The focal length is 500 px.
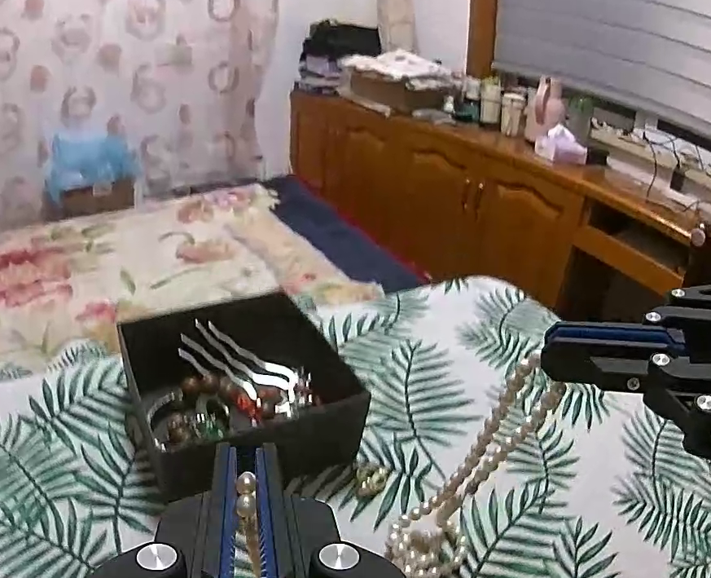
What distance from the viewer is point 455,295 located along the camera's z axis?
1.713ft

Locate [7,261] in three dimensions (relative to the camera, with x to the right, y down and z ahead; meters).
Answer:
(-0.854, -0.087, 1.031)

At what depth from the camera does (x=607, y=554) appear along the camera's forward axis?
0.864ft

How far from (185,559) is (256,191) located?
1.54 metres

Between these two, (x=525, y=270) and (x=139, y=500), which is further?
(x=525, y=270)

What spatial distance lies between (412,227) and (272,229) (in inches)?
27.41

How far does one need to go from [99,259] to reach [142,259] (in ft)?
0.35

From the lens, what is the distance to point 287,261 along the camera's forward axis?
3.876ft

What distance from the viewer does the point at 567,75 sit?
168.7 cm

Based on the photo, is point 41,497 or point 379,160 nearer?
point 41,497

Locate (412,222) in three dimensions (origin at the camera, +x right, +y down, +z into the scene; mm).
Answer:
(218, -249, 1868)

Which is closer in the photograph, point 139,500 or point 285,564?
point 285,564

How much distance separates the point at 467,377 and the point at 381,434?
0.11 meters

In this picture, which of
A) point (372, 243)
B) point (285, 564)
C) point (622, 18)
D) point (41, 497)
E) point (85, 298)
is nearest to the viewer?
point (285, 564)

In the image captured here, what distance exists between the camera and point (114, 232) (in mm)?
1221

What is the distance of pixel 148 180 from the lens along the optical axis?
203.8 centimetres

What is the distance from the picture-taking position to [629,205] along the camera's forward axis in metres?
1.19

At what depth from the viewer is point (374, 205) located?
202.7 cm

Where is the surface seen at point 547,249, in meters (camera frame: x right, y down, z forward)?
(0.581, -0.123, 1.427)

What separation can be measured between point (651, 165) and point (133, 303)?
1598mm

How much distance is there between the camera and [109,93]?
70.65 inches

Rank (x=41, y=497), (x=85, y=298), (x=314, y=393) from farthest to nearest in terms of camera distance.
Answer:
(x=85, y=298), (x=314, y=393), (x=41, y=497)

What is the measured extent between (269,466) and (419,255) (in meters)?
1.80
